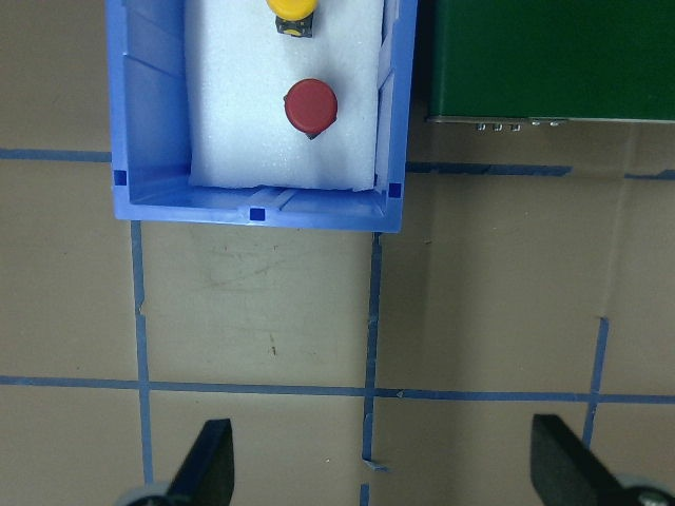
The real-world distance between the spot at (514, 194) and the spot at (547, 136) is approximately sixty-two millimetres.
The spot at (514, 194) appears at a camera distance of four hundred seventy-eight millimetres.
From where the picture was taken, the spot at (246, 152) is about four hundred thirty-five millimetres away.
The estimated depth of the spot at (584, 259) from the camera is four hundred ninety-two millimetres.
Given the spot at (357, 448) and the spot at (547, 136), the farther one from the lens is the spot at (357, 448).
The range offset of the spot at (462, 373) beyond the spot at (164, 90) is one hundred thirty-one millimetres.
